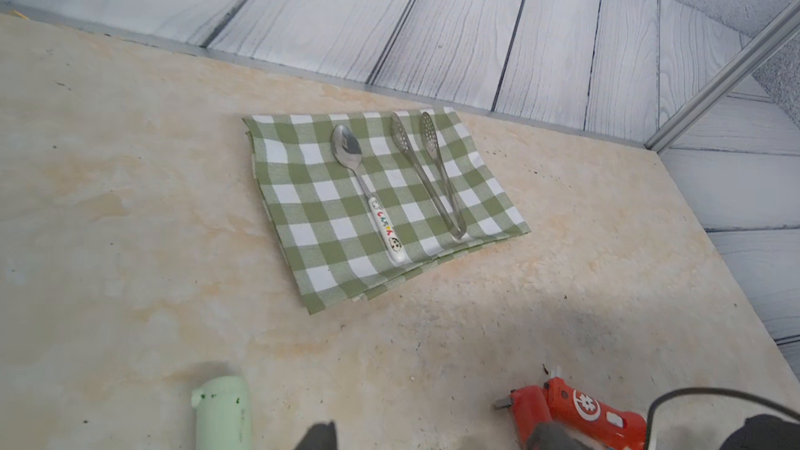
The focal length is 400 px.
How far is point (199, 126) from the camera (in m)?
0.440
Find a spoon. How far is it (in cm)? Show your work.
Position in the image: (344, 142)
Edges: (336, 126), (396, 263)
Span in the image = √((396 − 336)² + (263 − 126)²) = 150 px
True span ≈ 17.5 cm
Depth = focal length × true span ÷ span in the image = 400 × 17.5 ÷ 150 = 46.7 cm
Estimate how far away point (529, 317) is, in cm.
48.7
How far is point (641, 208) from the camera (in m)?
0.729
